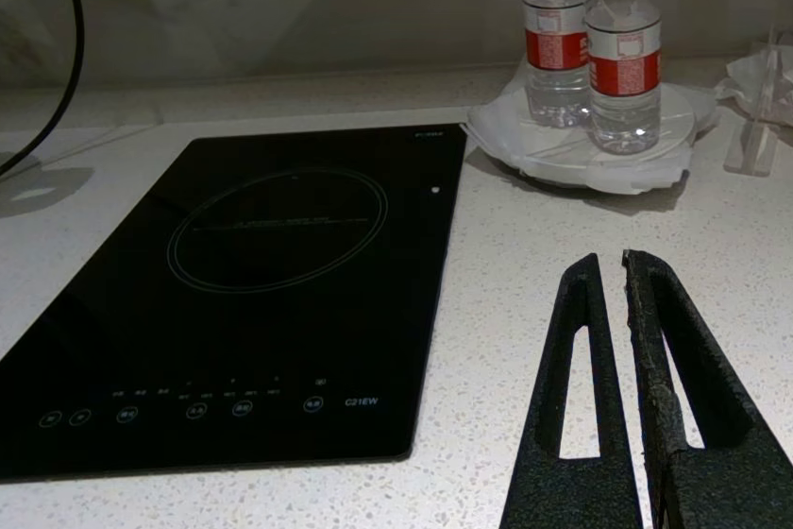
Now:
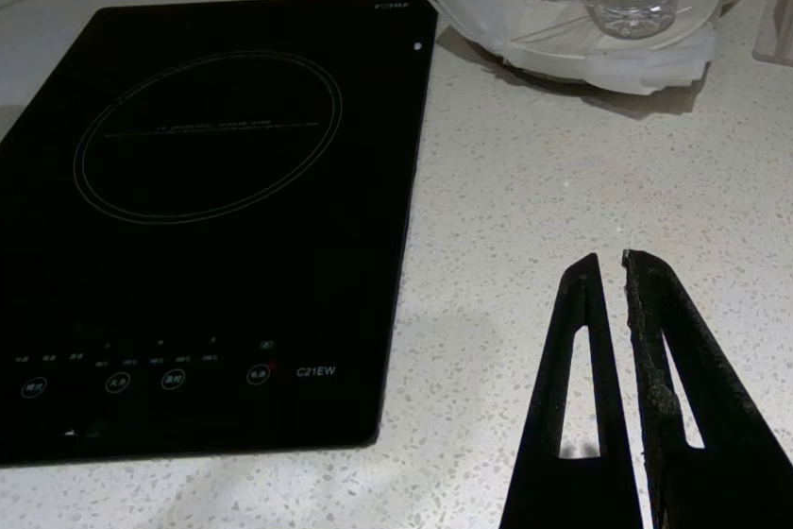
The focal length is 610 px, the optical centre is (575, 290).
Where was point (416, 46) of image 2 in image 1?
[449, 164]
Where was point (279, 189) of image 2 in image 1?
[334, 267]
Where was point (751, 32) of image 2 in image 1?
[722, 151]
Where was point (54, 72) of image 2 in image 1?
[154, 184]
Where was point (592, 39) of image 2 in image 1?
[591, 154]
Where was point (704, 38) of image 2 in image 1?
[682, 152]
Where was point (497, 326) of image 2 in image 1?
[513, 368]
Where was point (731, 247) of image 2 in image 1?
[707, 308]
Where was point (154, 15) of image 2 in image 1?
[236, 142]
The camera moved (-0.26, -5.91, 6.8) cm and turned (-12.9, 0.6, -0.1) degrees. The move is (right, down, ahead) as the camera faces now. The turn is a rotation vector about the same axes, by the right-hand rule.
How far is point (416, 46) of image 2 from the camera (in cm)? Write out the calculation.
In image 1: (449, 164)
Lens distortion: small
With the camera's turn undone = (449, 164) rotated by (12.9, -0.6, 0.1) degrees = (433, 10)
Parallax in y = 10 − 46 = -36 px
Pixels from centre = 10 − 290 = -280 px
Depth = (focal length × move down − pixels from centre × move ahead) / parallax = (610 × (-5.91) − (-280) × 6.8) / (-36) = (-3605.1 − (-1904)) / (-36) = -1701.1 / (-36) = 47.3 cm
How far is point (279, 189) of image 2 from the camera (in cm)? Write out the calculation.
In image 1: (334, 267)
Lens distortion: small
With the camera's turn undone = (334, 267) rotated by (12.9, -0.6, 0.1) degrees = (318, 125)
Parallax in y = 125 − 189 = -64 px
Pixels from centre = 125 − 290 = -165 px
Depth = (focal length × move down − pixels from centre × move ahead) / parallax = (610 × (-5.91) − (-165) × 6.8) / (-64) = (-3605.1 − (-1122)) / (-64) = -2483.1 / (-64) = 38.8 cm
